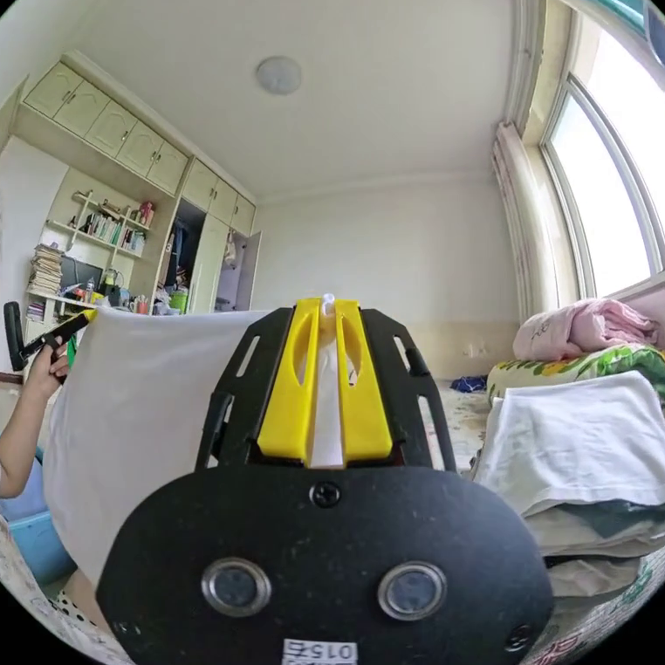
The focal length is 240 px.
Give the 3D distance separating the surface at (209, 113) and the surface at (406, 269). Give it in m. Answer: Somewhere around 2.875 metres.
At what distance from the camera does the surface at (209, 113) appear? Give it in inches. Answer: Looks like 70.4 inches.
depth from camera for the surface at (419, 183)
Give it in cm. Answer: I'd say 265.6 centimetres.
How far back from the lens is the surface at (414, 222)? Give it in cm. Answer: I'd estimate 265.1 centimetres.
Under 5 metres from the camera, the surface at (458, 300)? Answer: yes
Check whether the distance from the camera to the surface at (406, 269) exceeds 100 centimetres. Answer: yes
